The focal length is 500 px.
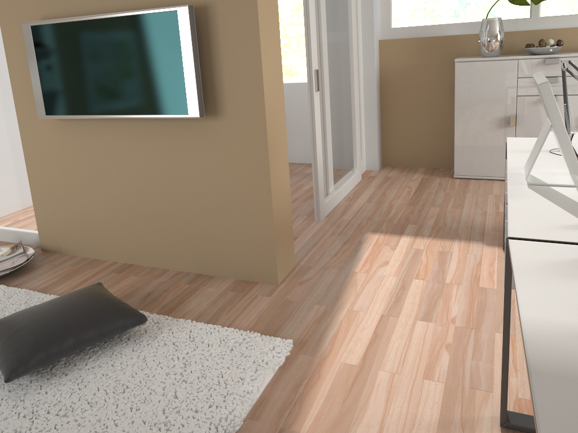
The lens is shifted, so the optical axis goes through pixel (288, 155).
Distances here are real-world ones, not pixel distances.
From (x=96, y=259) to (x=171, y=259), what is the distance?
0.62 meters

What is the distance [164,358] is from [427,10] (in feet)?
13.2

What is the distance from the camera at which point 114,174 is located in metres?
3.08

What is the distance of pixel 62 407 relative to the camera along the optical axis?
187 cm

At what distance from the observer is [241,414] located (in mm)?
1791

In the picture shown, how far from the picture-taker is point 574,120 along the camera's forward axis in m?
4.13

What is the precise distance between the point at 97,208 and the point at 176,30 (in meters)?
1.36

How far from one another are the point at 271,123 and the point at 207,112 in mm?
366

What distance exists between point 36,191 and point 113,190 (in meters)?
0.68

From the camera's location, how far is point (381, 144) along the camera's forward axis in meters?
5.20

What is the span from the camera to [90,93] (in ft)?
9.36

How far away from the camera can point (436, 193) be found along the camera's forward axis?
4220 millimetres

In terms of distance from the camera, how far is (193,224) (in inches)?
115

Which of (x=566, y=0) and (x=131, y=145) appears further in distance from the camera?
(x=566, y=0)

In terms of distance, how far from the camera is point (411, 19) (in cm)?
491

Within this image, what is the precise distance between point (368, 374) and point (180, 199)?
4.84ft

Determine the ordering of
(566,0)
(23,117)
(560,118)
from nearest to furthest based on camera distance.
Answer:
(560,118), (23,117), (566,0)

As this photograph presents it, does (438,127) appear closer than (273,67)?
No

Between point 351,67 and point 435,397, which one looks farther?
point 351,67

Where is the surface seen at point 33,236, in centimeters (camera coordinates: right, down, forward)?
(-186, 59, 361)

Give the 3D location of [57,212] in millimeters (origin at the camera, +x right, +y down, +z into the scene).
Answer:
(-1568, 387, 3361)

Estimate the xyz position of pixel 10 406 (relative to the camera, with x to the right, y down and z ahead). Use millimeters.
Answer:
(-1061, 959, 1891)

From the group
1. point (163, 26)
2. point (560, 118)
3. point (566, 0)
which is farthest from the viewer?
point (566, 0)
